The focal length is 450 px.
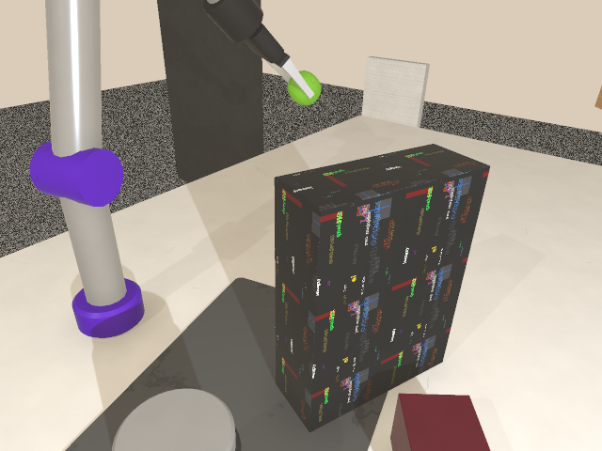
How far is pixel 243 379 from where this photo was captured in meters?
0.44

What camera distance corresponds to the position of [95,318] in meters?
0.47

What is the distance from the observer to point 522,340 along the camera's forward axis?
19.53 inches

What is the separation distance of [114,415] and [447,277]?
31.9cm

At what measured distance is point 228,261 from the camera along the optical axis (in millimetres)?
619

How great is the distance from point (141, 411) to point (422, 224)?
23.3cm

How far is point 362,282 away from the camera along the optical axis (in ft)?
1.10

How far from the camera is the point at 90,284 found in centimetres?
46.3

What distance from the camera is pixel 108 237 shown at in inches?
17.77

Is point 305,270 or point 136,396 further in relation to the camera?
point 136,396

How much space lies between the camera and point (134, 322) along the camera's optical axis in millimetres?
493

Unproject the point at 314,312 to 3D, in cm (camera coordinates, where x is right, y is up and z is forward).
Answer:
(1.0, -6.3, 32.3)

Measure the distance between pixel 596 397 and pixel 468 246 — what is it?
0.20 metres

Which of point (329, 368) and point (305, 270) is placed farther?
point (329, 368)

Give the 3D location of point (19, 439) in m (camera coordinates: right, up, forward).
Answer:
(-0.238, -0.180, 0.378)

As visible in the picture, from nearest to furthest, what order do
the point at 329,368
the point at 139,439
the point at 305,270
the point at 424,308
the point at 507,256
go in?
the point at 139,439, the point at 305,270, the point at 329,368, the point at 424,308, the point at 507,256

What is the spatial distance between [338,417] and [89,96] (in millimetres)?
360
